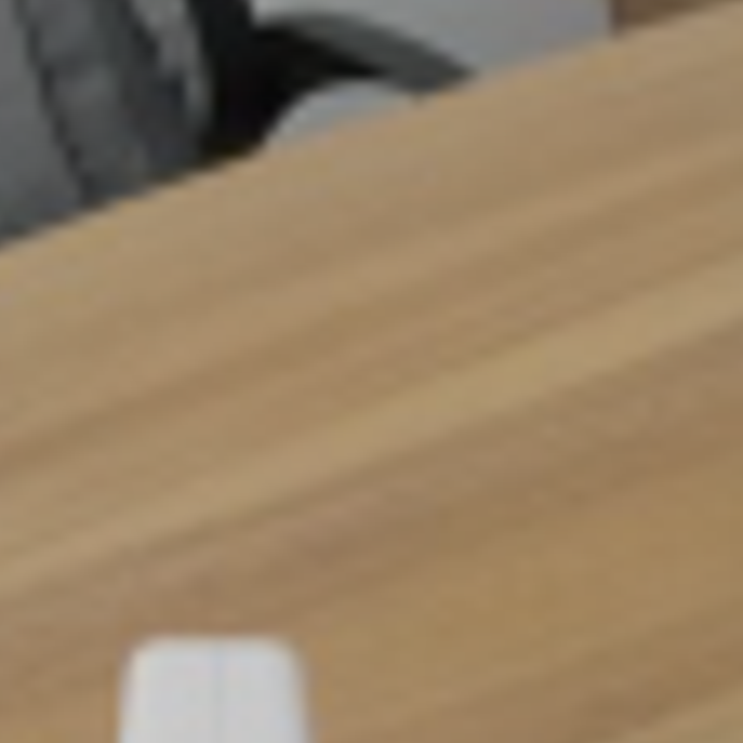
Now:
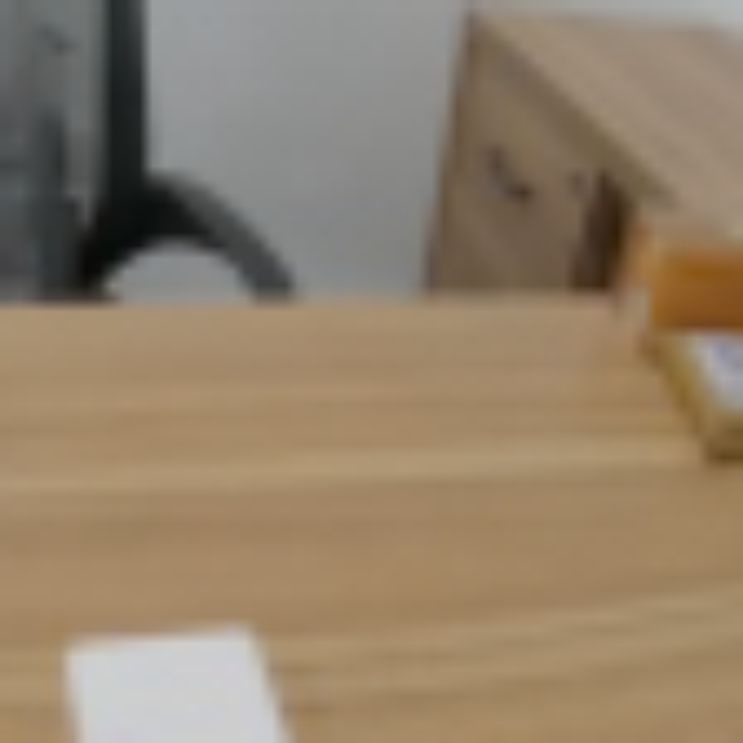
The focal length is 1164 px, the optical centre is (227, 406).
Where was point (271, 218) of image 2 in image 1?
[425, 25]
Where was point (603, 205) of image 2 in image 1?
out of view
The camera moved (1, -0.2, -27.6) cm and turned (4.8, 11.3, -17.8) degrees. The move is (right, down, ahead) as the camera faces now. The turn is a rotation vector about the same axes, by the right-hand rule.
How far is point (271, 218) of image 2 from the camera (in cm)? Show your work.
In image 1: (425, 25)
Lens distortion: too large to triangulate
Depth by eye ~ 191.7 cm
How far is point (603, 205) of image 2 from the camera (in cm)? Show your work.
In image 1: out of view, so can't triangulate
Depth by eye ~ 110.9 cm
